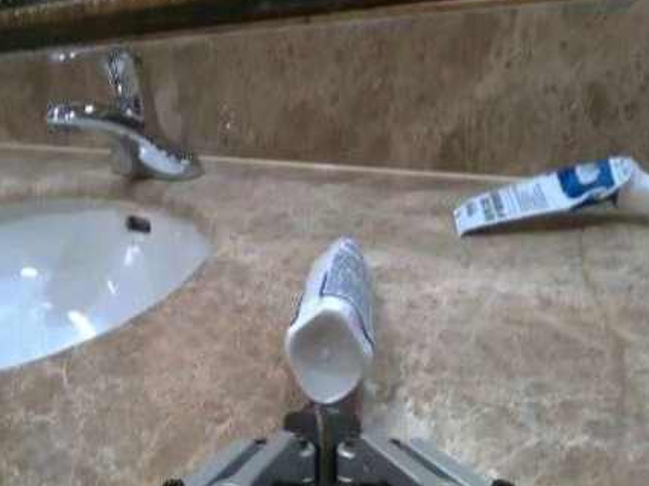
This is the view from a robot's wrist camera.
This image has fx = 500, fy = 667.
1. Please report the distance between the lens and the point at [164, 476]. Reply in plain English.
The point at [164, 476] lies at roughly 21.8cm from the camera.
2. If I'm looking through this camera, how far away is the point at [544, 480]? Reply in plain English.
The z-distance from the camera to the point at [544, 480] is 20.1cm.
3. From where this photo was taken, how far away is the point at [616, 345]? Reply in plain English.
The distance from the camera to the point at [616, 345] is 26.8cm.
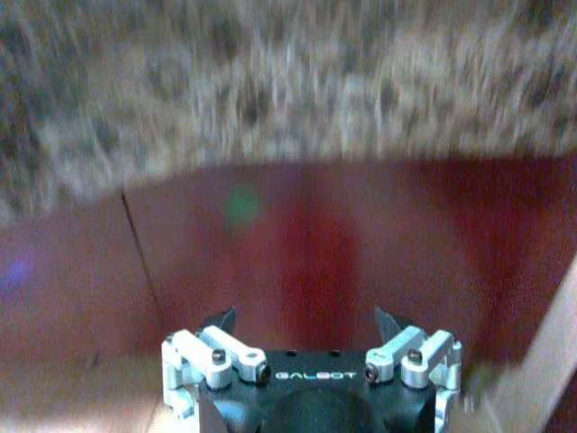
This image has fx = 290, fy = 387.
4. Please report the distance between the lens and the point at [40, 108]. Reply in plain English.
The point at [40, 108] lies at roughly 29.9cm from the camera.
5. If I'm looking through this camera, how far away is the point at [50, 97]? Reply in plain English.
The z-distance from the camera to the point at [50, 97] is 29.7cm.
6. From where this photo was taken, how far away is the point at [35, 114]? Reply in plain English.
The distance from the camera to the point at [35, 114] is 29.9cm.
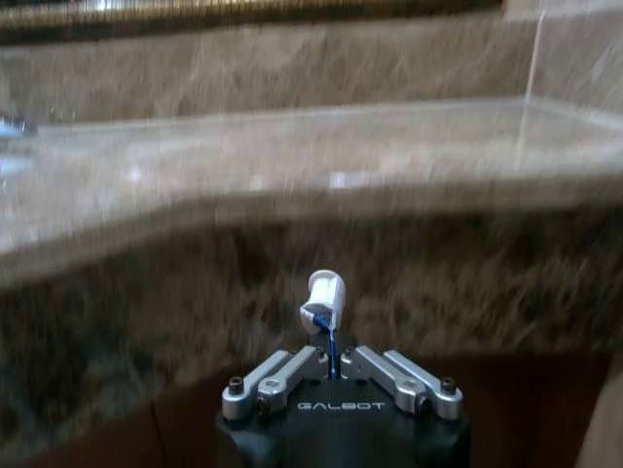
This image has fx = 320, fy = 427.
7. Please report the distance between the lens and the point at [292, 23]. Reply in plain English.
The point at [292, 23] lies at roughly 60.1cm from the camera.
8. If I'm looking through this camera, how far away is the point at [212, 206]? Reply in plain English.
The z-distance from the camera to the point at [212, 206] is 31.6cm.
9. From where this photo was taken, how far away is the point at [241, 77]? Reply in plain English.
The distance from the camera to the point at [241, 77] is 62.9cm.
